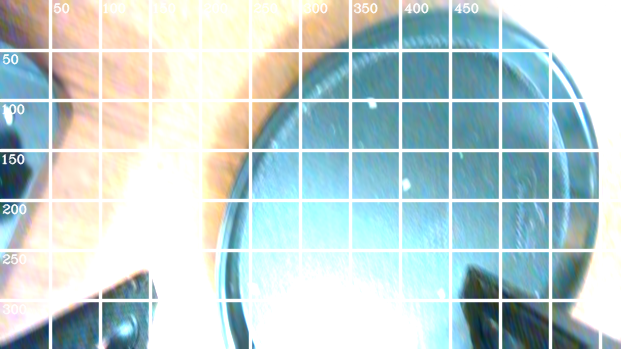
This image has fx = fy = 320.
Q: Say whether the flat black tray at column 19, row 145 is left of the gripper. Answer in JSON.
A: {"result": true}
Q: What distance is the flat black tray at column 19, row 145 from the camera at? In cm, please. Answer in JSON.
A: {"result_cm": 16.2}
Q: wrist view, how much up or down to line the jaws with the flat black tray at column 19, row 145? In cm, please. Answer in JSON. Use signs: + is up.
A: {"up_cm": 1.5}
